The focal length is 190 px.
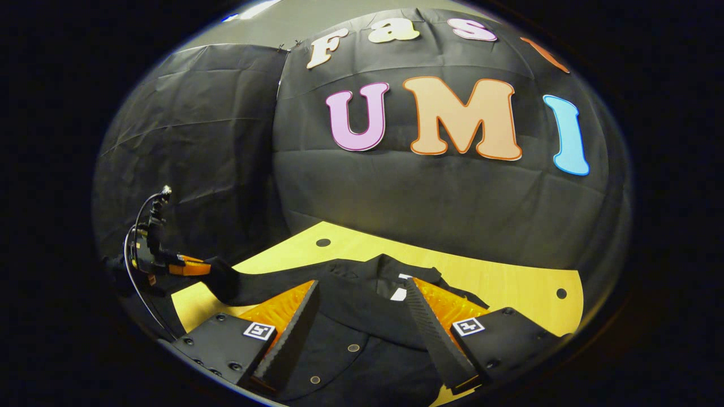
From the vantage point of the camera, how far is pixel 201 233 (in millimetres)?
697

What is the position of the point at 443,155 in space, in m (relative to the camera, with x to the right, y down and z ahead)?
(0.263, -0.230, 0.504)

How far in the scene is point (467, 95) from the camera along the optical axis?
36.6cm

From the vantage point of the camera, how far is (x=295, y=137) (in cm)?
83.8

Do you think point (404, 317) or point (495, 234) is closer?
point (404, 317)

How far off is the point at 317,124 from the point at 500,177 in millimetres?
770

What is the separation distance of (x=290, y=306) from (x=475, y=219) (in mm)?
580

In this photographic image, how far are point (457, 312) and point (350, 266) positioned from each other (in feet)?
1.427

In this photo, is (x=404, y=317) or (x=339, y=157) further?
(x=339, y=157)

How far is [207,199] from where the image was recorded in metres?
0.704

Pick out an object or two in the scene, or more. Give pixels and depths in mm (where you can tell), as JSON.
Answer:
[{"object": "tabletop", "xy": [509, 282], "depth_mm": 360}, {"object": "sleeve", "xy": [271, 282], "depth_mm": 435}, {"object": "garment", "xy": [362, 367]}]

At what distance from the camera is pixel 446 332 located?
0.069 m

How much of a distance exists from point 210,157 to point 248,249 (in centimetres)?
63.2

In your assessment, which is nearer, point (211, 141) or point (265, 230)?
point (211, 141)

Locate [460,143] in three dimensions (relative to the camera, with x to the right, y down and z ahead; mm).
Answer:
(307, -264, 456)

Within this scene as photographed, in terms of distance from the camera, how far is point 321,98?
2.207ft

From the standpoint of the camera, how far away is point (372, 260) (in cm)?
50.2

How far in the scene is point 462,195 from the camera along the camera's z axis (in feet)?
1.667
